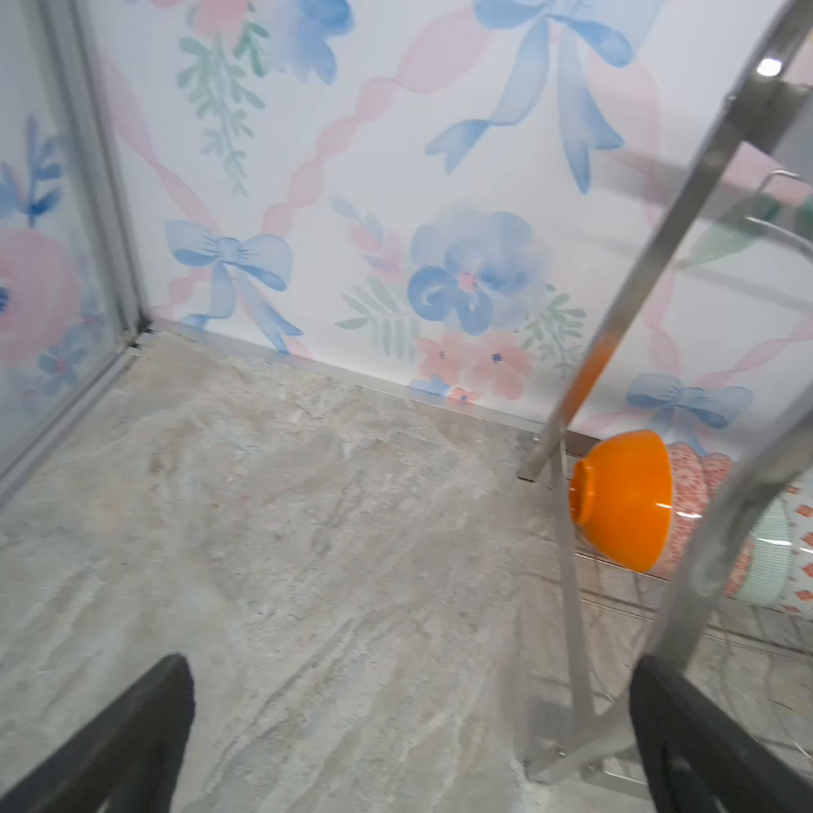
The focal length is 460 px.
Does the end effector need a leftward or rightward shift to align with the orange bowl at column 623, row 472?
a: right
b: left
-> a
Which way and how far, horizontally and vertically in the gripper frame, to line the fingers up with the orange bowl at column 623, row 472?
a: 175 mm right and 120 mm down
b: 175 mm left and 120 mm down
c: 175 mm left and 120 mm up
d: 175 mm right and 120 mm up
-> a
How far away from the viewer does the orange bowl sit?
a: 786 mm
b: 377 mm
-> b
